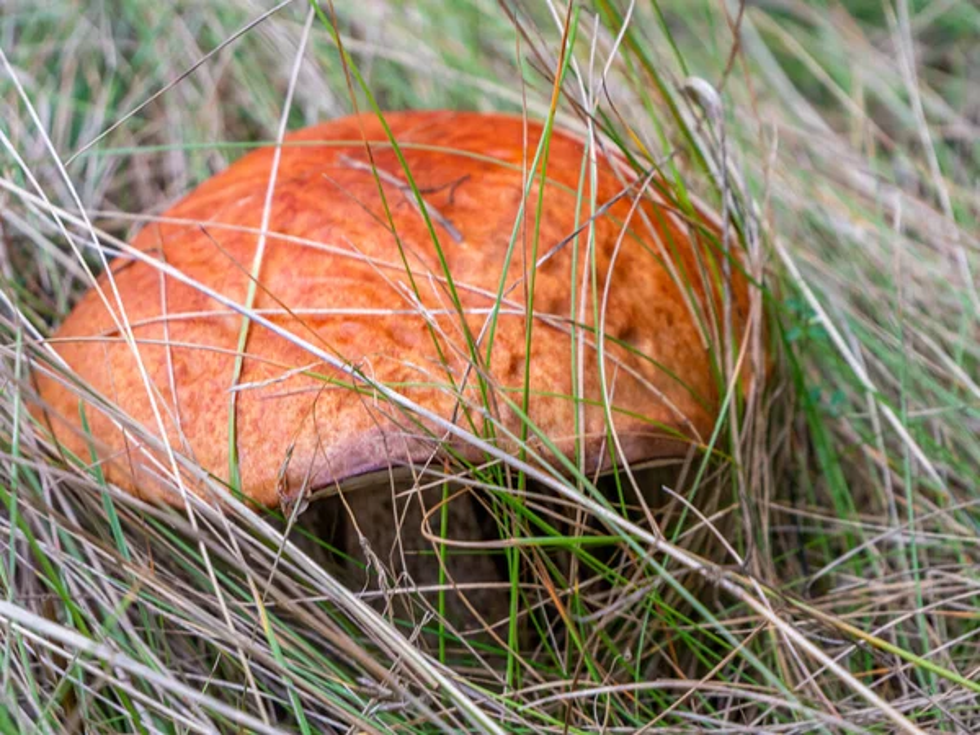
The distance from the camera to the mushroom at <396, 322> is 26.8 cm.
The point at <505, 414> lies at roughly 26.3 cm from the camera.
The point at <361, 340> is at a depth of 26.6 cm.
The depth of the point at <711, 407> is 29.0 cm.
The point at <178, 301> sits 28.1 cm from the camera.
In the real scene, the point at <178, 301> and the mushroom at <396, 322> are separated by 4.7 cm, point to point.
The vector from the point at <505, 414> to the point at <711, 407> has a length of 5.1 cm.
